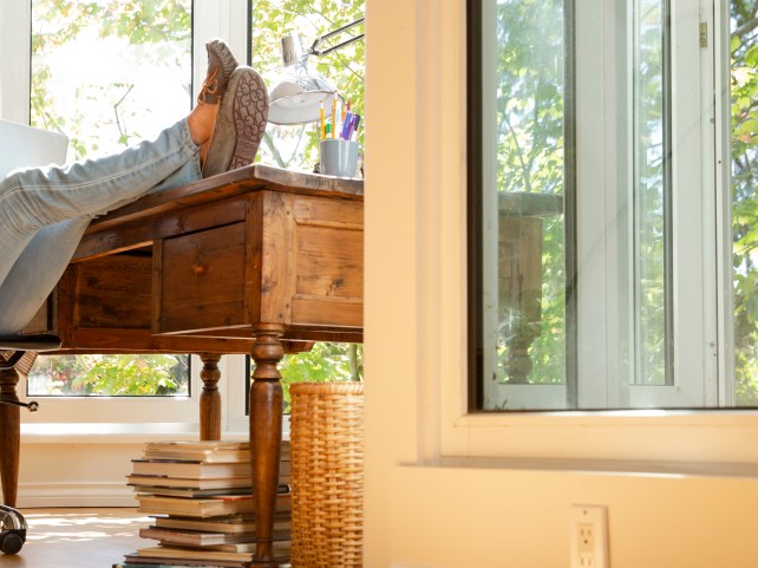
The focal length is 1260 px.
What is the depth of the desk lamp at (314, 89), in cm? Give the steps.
Edges: (364, 17), (269, 122)
Physical size ≈ 31.5 cm
Size in the image = sqrt((364 - 269)^2 + (122 - 17)^2) = 142 px
Depth = focal length * physical size / size in the image = 1260 * 31.5 / 142 = 279.5 cm
